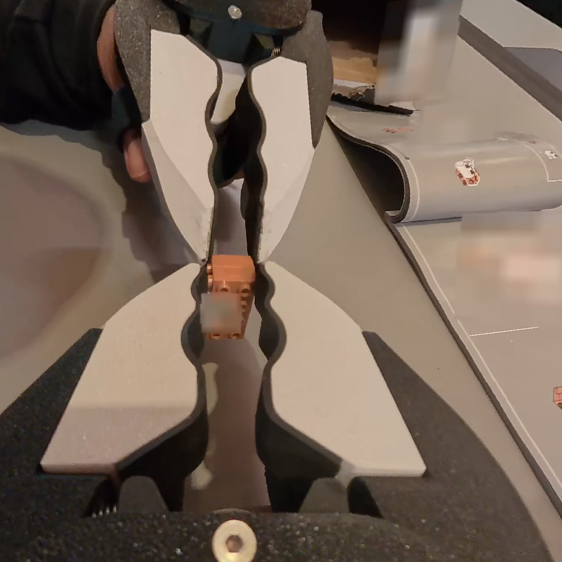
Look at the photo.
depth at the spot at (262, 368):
7 in
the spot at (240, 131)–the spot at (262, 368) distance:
5 in
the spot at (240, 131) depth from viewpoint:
7 in
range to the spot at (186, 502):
6 in
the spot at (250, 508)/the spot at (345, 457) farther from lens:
The spot at (250, 508)
